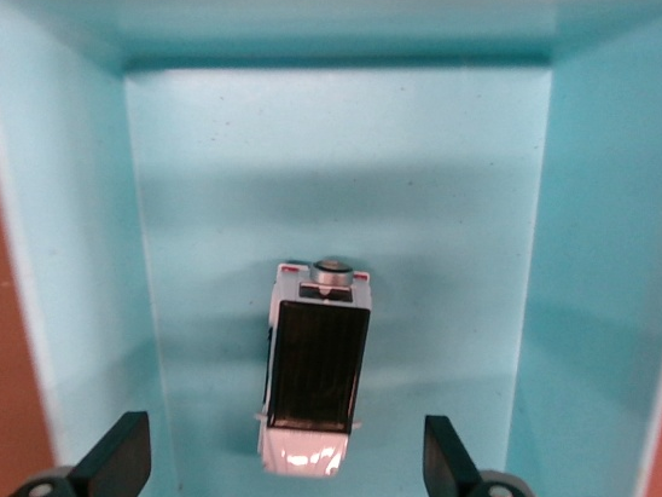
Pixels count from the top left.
(1) Taking 0.2 m as the threshold, is the surface at <417, 300> beyond it from the camera?
A. No B. Yes
Solution: B. Yes
(2) Taking 0.44 m as the threshold, is the surface at <125, 51> beyond it from the camera?
A. No B. Yes
Solution: A. No
(3) Taking 0.06 m as the threshold, is the surface at <52, 473> beyond it from the camera?
A. No B. Yes
Solution: B. Yes
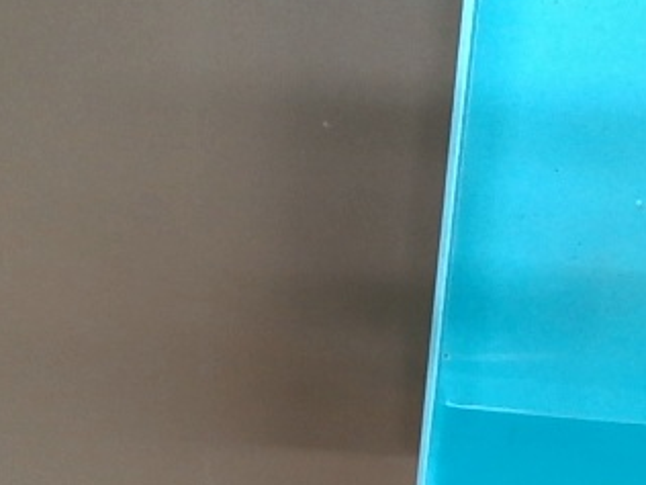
(4) Taking 0.27 m as the threshold, is the surface at <142, 164> beyond it from the camera?
A. No B. Yes
Solution: B. Yes
(5) Taking 0.8 m as the threshold, is the surface at <352, 248> beyond it from the camera?
A. No B. Yes
Solution: A. No
(6) Taking 0.58 m as the threshold, is the surface at <340, 25> beyond it from the camera?
A. Yes B. No
Solution: B. No
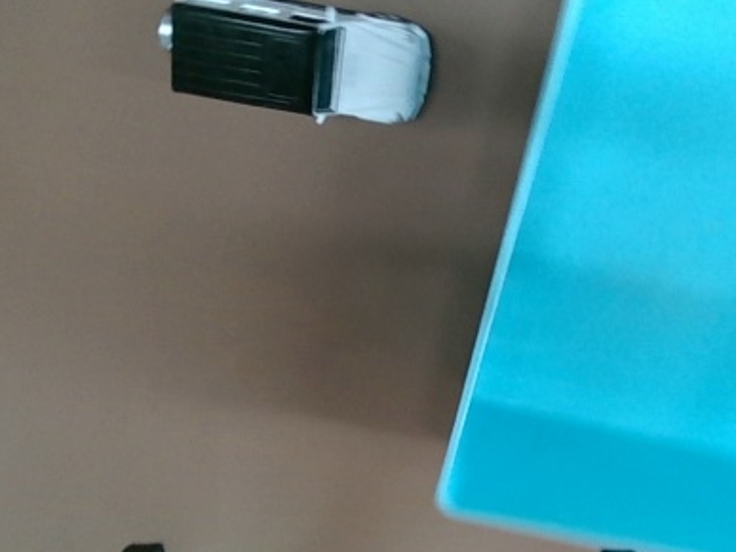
(7) Taking 0.22 m as the threshold, is the surface at <259, 465> beyond it from the camera?
A. No B. Yes
Solution: B. Yes
(8) Taking 0.9 m as the threshold, is the surface at <139, 231> beyond it from the camera?
A. No B. Yes
Solution: A. No
(9) Taking 0.6 m as the threshold, is the surface at <134, 193> beyond it from the camera?
A. No B. Yes
Solution: A. No
